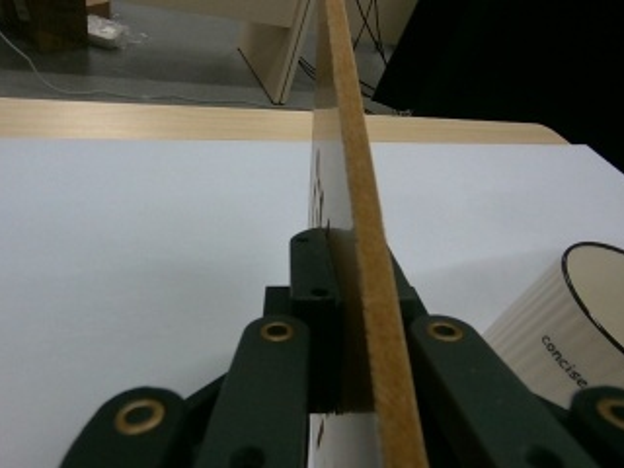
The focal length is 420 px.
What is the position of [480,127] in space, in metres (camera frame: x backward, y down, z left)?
(-0.598, -0.149, -0.236)

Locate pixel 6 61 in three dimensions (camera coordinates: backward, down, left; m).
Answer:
(-1.448, -0.610, 1.078)

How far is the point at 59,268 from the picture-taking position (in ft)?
0.73

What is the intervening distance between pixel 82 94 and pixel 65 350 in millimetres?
1532

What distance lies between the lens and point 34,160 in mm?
269

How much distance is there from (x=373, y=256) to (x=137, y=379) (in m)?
0.17

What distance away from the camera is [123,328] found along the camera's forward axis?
0.689 feet

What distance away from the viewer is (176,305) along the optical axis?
22.9 centimetres

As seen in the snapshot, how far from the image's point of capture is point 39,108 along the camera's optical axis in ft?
1.12

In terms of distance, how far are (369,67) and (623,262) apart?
7.212 ft

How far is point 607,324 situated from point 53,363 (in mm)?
286

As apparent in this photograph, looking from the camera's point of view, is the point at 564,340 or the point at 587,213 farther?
the point at 587,213

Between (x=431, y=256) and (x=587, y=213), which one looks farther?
(x=587, y=213)

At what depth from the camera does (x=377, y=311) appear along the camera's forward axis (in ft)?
0.20

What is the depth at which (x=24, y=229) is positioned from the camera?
0.23 metres

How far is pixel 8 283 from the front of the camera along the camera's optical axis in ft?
0.68

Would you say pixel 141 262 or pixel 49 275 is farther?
pixel 141 262
